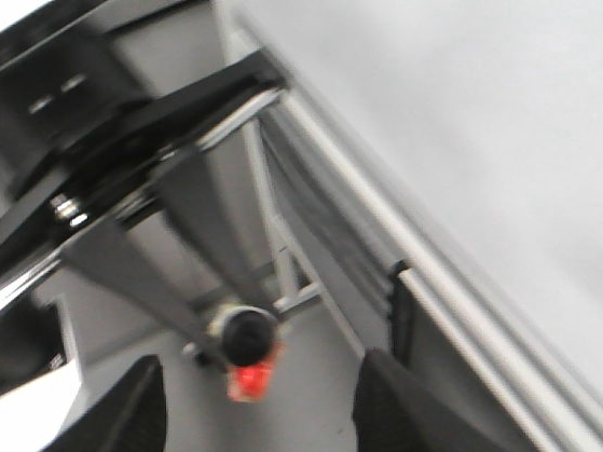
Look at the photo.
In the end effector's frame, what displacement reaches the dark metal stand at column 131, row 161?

0.047 metres left, then 0.034 metres up, then 0.088 metres forward

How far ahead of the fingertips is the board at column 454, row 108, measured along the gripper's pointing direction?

0.226 metres

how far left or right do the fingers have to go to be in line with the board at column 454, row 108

0.116 metres right

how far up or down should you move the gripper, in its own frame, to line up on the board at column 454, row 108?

0.037 metres up

